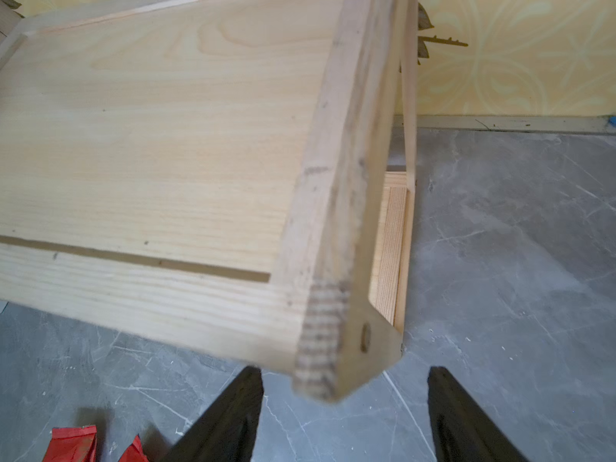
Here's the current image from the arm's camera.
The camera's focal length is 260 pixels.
Along the camera's viewing axis, the shelf at pixel (141, 139) is 13.1 centimetres out.
The scene depth at the spot at (227, 272) is 8.3 centimetres.
From where the picture was taken, the spot at (97, 178) is about 13.1 centimetres away.
Relative to the camera, the spot at (73, 402) sits at a depth of 36.0 centimetres.
The estimated distance from the spot at (369, 179) to the shelf at pixel (141, 139) is 11.4 centimetres.
Of the spot at (239, 63) and the spot at (333, 205), the one farther from the camera is the spot at (239, 63).
The distance from the camera to the spot at (44, 220) is 13.1 centimetres.
The spot at (73, 402) and the spot at (227, 272) sit about 42.5 centimetres from each other.
